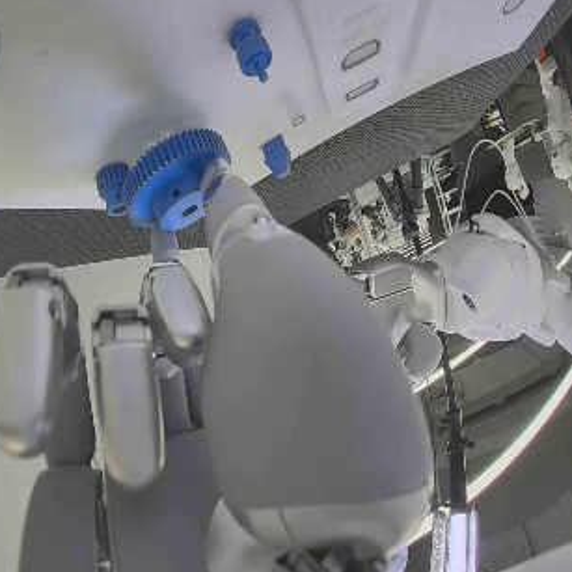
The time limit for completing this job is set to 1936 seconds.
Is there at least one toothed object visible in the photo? Yes, there is.
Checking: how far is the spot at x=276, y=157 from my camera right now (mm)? That's 190 mm.
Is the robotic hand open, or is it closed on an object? The hand is closed on an object, pinching it between its thumb and a finger.
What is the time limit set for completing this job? The time limit is set to 1936 seconds.
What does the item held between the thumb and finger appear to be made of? It appears to be made of plastic.
